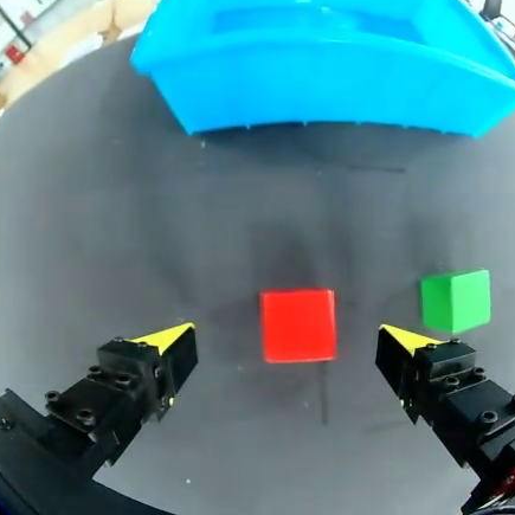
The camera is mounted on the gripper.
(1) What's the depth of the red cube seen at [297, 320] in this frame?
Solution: approx. 97 mm
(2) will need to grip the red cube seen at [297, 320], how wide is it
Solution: approx. 29 mm
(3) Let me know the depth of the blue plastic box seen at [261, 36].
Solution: approx. 73 mm
